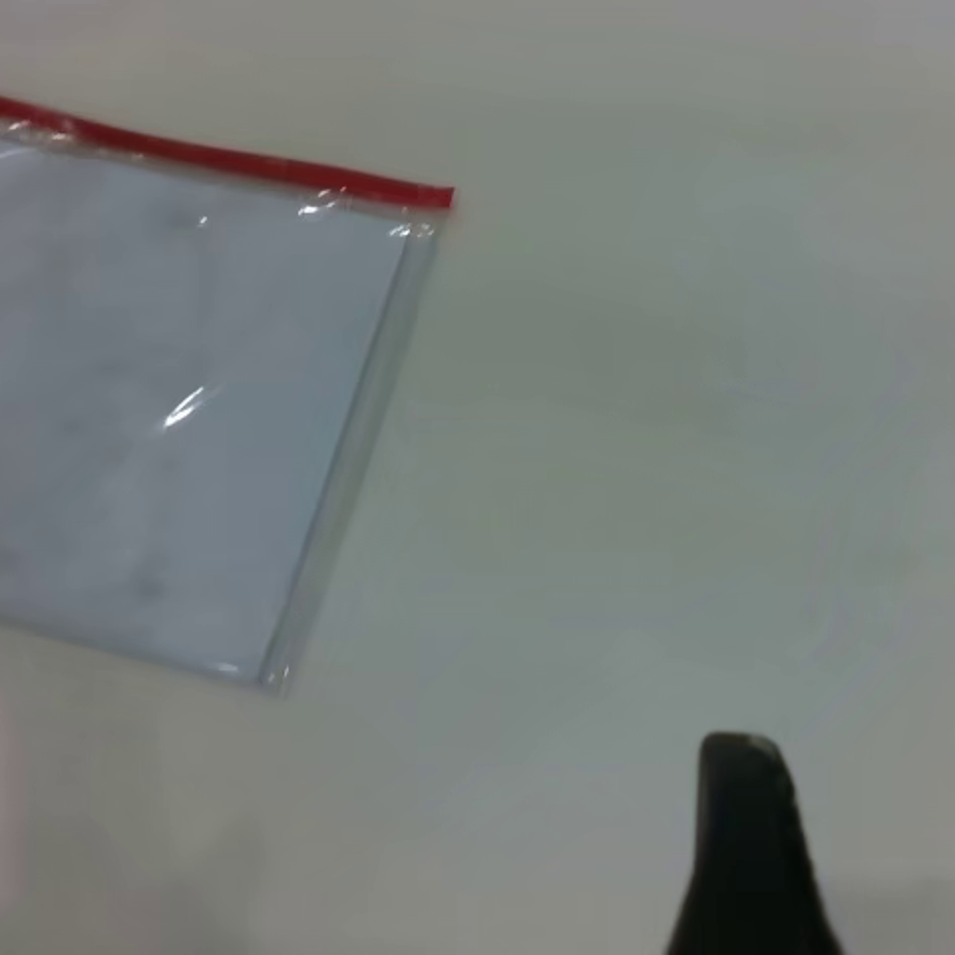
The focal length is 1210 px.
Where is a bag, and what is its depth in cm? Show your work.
Position in the image: (128, 398)
Edges: (75, 642), (181, 142)
Apparent size = sqrt((181 - 75)^2 + (642 - 142)^2) = 511 px
True size: about 24.7 cm
Distance = focal length * true size / apparent size = 1210 * 24.7 / 511 = 58.5 cm
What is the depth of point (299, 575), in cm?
51.2
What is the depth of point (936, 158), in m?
0.550
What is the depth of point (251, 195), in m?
0.580
